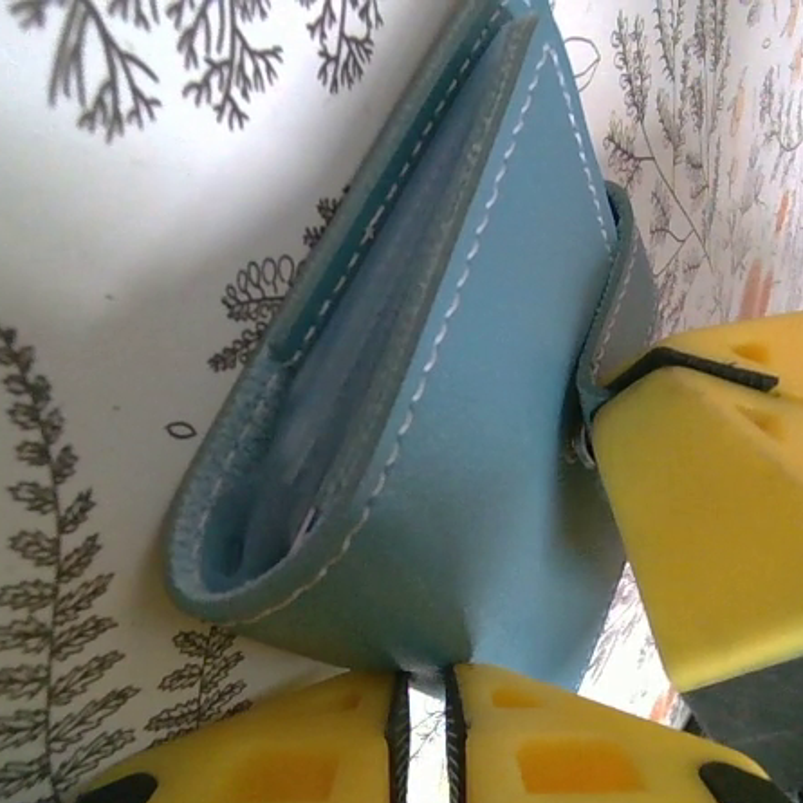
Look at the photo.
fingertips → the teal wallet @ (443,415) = 4.4 centimeters.
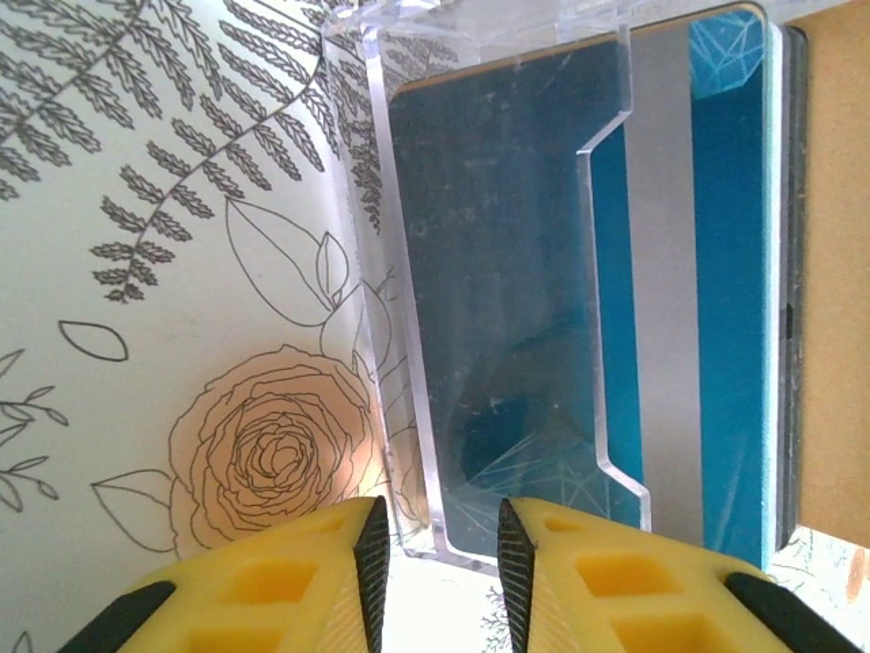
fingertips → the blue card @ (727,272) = 6.0 centimeters.
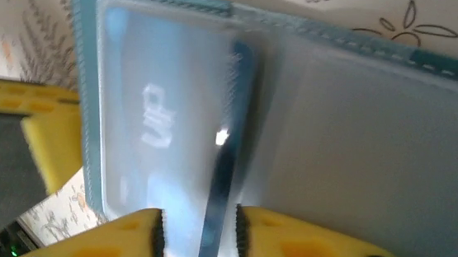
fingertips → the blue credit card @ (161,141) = 2.7 centimeters.
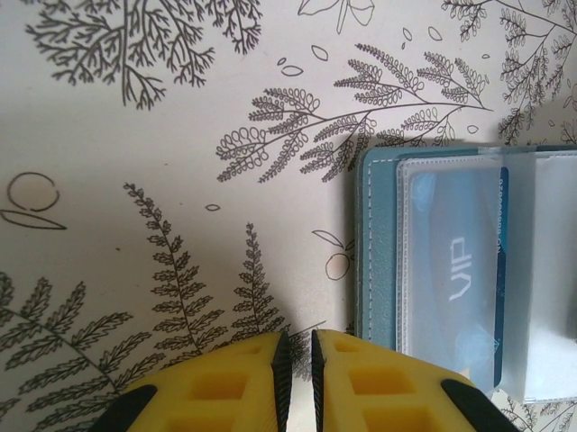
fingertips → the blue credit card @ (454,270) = 5.8 centimeters.
